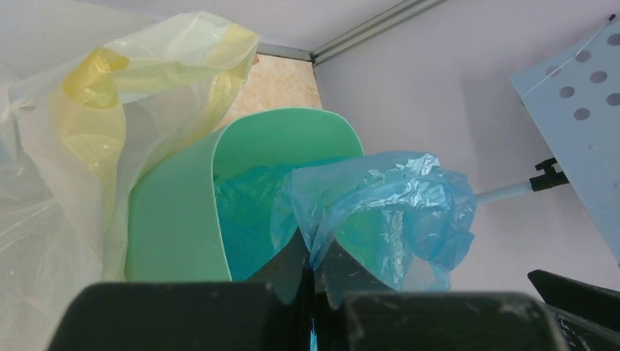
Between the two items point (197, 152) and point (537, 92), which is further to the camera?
point (537, 92)

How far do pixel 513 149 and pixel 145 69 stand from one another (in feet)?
2.202

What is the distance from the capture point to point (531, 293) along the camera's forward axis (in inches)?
25.62

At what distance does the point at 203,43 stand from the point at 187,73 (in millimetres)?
57

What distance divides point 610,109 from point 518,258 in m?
0.311

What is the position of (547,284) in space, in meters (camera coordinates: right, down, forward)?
(0.214, 0.098, 0.296)

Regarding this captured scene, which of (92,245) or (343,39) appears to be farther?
(343,39)

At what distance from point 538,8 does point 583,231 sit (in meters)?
0.400

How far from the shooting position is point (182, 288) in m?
0.035

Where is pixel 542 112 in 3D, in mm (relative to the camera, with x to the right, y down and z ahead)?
(373, -101, 533)

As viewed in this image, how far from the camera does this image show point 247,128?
28.9 cm

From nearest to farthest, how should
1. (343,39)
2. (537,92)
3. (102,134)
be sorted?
(102,134) < (537,92) < (343,39)

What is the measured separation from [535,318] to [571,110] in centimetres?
62.9

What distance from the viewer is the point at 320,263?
0.317 ft

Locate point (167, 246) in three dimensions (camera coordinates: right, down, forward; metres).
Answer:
(-0.113, 0.057, 0.268)

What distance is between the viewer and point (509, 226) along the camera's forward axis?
0.658 m

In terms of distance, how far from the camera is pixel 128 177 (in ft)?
0.976

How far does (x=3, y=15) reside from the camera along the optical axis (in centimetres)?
16.4

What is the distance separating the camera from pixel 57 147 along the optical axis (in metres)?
0.116

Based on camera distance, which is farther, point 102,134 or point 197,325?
point 102,134

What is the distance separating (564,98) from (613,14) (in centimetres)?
15.1

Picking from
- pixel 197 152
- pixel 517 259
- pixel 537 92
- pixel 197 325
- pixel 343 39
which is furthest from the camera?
pixel 343 39

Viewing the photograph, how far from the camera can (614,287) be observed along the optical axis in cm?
57.1
